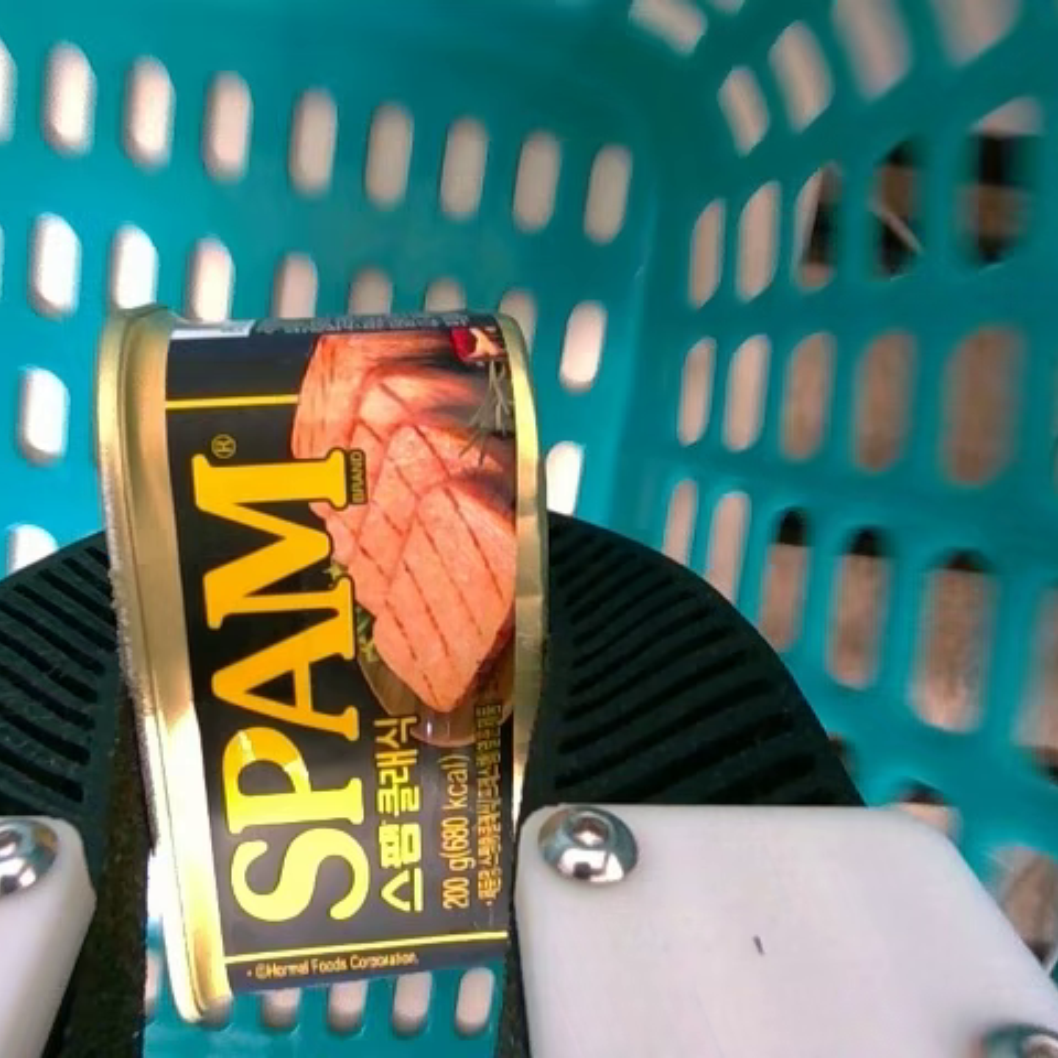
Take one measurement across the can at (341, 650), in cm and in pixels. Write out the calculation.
True size ≈ 8.1 cm
Opposite edges: (304, 322), (378, 975)
Size in the image = √((378 - 304)² + (975 - 322)²) = 657 px
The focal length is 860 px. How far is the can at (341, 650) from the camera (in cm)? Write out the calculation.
Depth = focal length × true size / size in the image = 860 × 8.1 / 657 = 10.6 cm
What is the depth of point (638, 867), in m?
0.066
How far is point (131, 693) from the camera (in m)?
0.096
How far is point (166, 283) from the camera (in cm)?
20.6
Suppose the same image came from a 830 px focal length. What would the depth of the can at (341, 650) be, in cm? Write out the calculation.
Depth = focal length × true size / size in the image = 830 × 8.1 / 657 = 10.2 cm
